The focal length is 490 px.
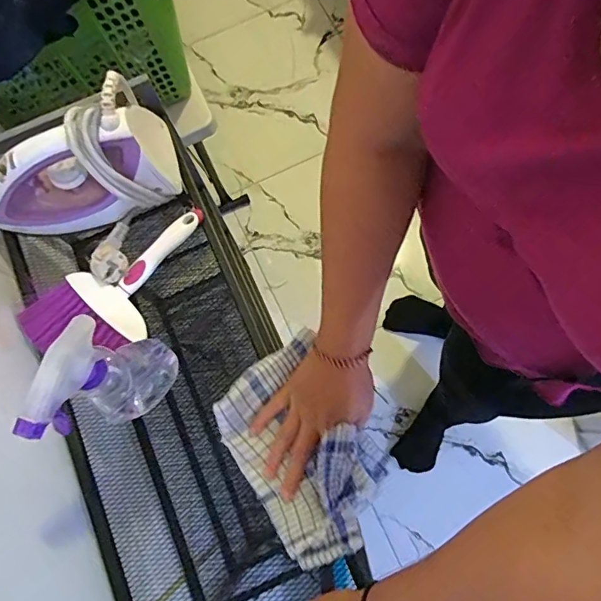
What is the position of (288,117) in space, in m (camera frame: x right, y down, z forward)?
(-0.033, -0.507, 1.364)

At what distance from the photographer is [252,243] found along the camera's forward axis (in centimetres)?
128.1

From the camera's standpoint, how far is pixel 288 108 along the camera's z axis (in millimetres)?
1371

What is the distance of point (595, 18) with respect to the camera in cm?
19.2

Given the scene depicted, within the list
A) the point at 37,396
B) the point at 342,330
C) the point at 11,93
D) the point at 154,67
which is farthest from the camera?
the point at 154,67

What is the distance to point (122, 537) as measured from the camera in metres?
0.660

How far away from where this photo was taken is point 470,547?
31.2 centimetres

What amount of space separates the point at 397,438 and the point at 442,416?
4.53 inches

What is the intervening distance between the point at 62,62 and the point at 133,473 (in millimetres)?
601

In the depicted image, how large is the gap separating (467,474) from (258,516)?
1.605 ft

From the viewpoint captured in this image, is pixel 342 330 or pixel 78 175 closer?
pixel 342 330

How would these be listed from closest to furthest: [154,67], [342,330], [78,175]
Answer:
1. [342,330]
2. [78,175]
3. [154,67]

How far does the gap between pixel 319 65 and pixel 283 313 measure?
0.724 metres

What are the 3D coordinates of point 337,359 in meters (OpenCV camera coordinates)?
(0.037, 0.058, 0.482)

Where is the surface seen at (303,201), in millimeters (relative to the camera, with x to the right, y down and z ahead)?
(9, -263, 1299)

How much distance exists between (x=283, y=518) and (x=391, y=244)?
0.943 ft

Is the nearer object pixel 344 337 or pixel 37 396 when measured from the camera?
pixel 37 396

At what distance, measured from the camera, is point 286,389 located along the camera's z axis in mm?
511

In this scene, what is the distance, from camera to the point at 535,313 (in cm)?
35.8

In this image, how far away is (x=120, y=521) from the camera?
663 mm

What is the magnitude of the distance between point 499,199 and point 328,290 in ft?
0.702

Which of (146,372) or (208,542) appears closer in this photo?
(146,372)

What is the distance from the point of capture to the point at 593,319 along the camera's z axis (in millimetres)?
236
